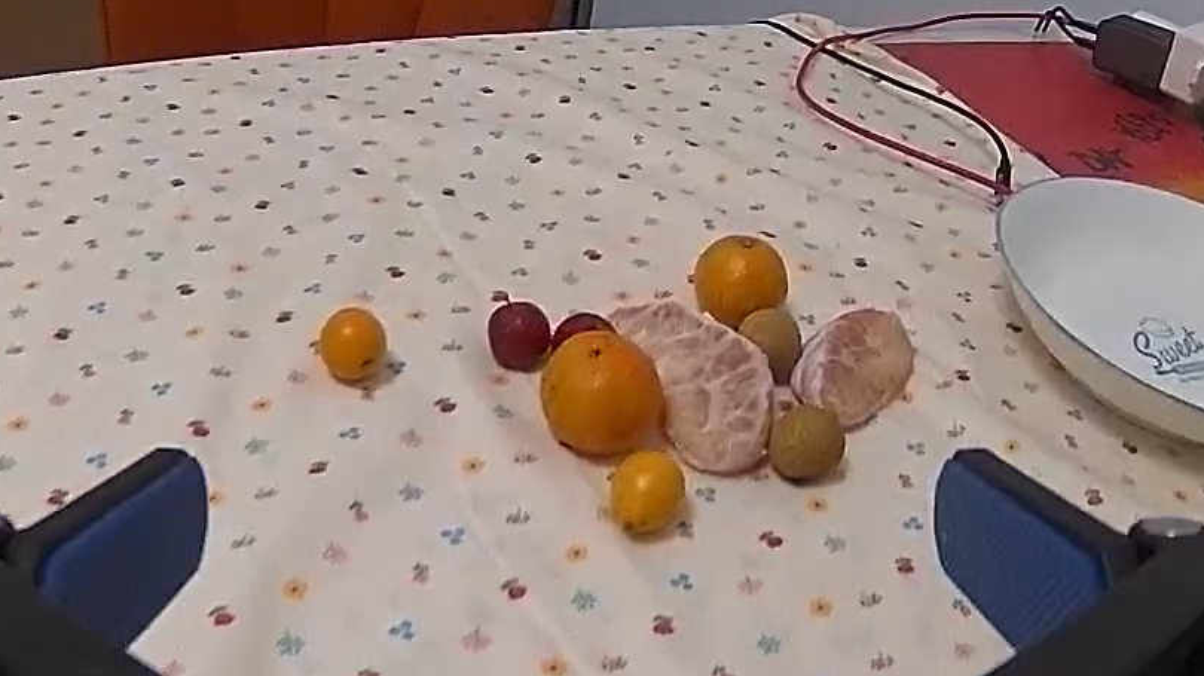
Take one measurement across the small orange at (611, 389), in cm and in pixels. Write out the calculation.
True span ~ 4.1 cm
Edges: (544, 412), (655, 375)
Span in the image = sqrt((655 - 544)**2 + (412 - 375)**2) = 117 px
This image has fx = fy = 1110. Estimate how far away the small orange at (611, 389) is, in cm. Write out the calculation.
Depth = focal length * true span / span in the image = 1110 * 4.1 / 117 = 38.9 cm
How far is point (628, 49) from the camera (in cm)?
72.8
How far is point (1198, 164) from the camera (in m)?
0.705
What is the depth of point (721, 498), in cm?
37.2
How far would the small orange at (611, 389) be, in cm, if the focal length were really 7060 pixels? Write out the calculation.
Depth = focal length * true span / span in the image = 7060 * 4.1 / 117 = 247.4 cm
